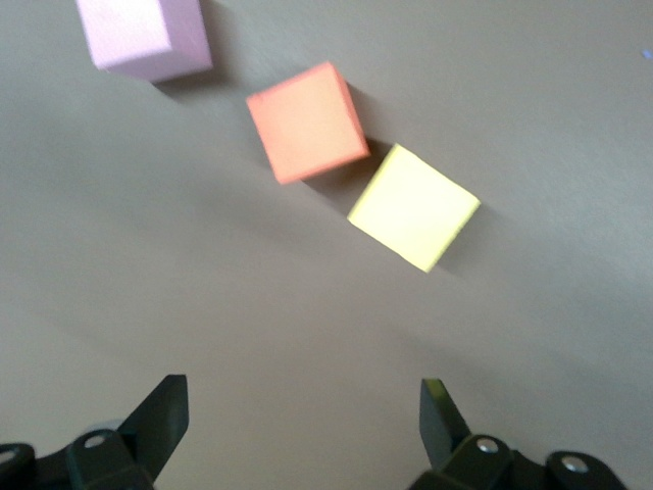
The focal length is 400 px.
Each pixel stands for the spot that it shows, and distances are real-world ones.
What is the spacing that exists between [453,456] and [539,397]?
28.0 centimetres

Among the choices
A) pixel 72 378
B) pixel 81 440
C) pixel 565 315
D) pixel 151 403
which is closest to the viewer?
pixel 81 440

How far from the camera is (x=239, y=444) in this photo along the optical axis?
39.8cm

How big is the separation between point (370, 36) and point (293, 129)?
10.3 cm

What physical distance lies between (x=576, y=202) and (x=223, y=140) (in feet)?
0.924

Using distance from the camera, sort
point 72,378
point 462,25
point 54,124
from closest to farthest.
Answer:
point 462,25, point 54,124, point 72,378

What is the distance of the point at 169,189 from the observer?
351 millimetres

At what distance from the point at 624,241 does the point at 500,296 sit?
0.318 ft

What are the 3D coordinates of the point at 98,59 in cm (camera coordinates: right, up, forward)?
(-16.0, 13.1, 27.1)

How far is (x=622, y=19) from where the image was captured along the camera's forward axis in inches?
10.34

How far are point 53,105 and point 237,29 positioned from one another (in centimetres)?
18.7

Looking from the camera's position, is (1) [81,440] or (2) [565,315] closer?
(1) [81,440]

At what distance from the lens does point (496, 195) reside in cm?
30.2

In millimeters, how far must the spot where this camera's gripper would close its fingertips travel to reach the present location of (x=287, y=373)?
214

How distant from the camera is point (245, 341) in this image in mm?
370

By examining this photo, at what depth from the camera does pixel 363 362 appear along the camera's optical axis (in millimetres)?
353

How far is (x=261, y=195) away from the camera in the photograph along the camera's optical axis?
336 millimetres

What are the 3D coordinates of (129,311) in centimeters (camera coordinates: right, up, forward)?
(-19.8, -6.2, 38.8)

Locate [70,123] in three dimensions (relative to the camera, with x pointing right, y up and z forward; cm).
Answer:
(-23.4, 11.4, 35.4)

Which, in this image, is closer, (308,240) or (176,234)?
(308,240)

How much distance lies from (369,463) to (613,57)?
1.263 feet

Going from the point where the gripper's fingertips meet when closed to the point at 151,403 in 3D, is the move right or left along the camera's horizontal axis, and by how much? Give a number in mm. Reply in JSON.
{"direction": "left", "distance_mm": 46}

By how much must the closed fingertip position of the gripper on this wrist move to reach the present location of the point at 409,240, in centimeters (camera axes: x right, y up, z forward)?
(6.3, 6.8, 9.9)

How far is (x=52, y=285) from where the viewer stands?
398 mm

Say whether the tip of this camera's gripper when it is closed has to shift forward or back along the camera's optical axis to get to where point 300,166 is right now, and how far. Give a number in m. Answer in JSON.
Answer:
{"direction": "forward", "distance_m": 0.100}

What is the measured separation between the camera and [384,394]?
0.356 m

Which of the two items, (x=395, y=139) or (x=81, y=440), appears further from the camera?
(x=395, y=139)
